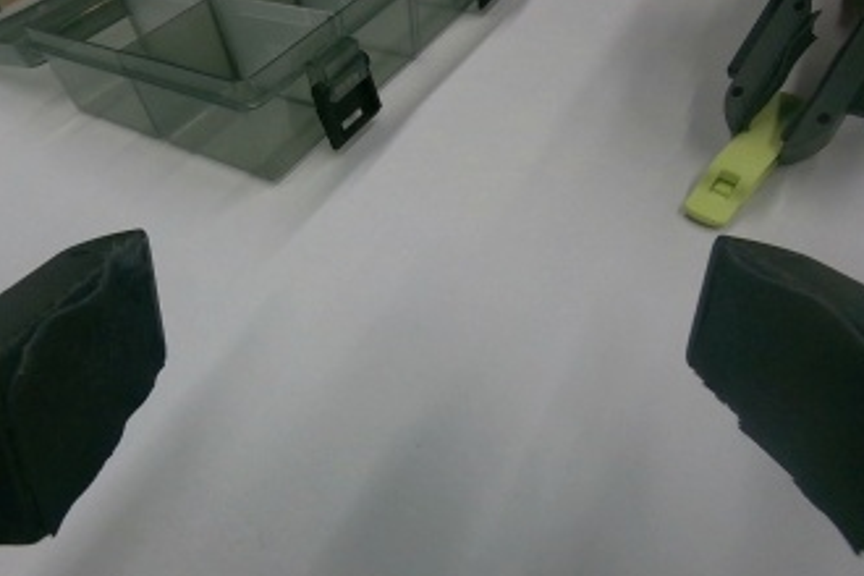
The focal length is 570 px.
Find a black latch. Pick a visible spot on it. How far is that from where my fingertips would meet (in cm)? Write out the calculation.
Where the fingertips would meet: at (436, 312), depth ~ 11.2 cm
Black latch: at (344, 90), depth ~ 20.0 cm
Forward = object depth - fingertip depth = 20.0 - 11.2 = 8.8 cm
Right of the fingertips ~ -2.4 cm
Down from the fingertips ~ -7.3 cm
Straight-line distance = sqrt(forward**2 + right**2 + down**2) = sqrt(8.8**2 + (-2.4)**2 + (-7.3)**2) = 11.7 cm
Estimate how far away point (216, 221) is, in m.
0.197
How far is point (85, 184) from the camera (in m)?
0.222
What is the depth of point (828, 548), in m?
0.110
